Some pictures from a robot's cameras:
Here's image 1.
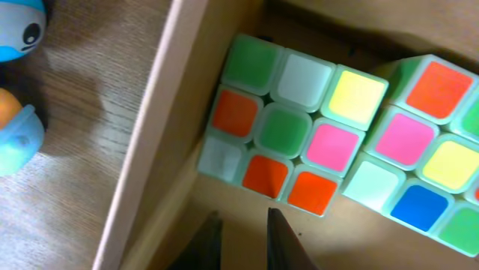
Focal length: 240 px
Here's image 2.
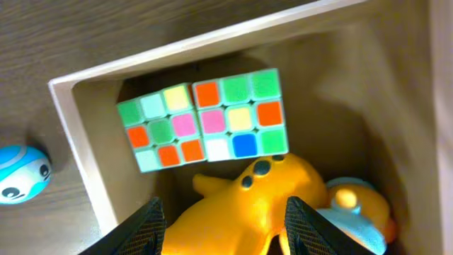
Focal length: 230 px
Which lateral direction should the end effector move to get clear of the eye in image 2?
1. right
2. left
1. right
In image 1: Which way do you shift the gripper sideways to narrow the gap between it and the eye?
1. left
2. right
1. left
